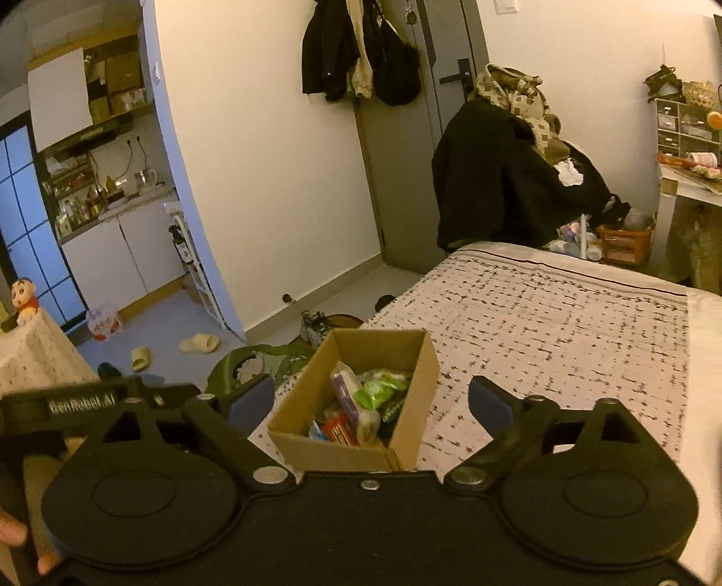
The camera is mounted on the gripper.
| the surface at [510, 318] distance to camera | 59 cm |
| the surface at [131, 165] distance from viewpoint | 220 cm |
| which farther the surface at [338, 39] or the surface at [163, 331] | the surface at [163, 331] |
